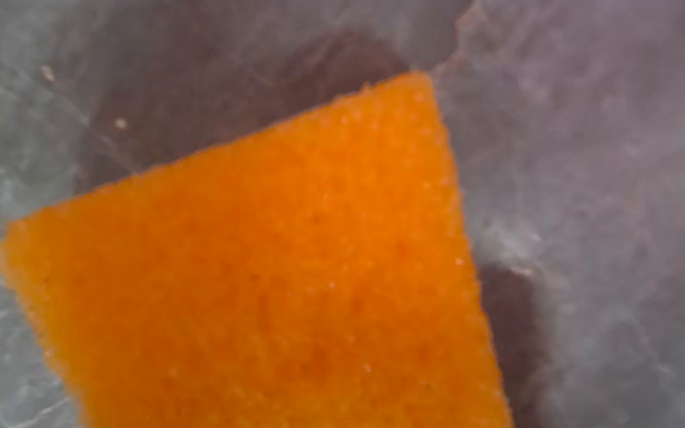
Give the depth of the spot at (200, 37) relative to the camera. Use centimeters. 7.6 centimeters
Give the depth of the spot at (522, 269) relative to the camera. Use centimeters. 8.3 centimeters
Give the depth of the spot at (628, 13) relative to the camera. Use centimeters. 7.5 centimeters
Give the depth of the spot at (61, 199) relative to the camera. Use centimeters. 8.1 centimeters
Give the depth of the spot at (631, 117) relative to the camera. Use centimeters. 7.8 centimeters
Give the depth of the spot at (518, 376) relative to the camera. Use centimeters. 8.7 centimeters
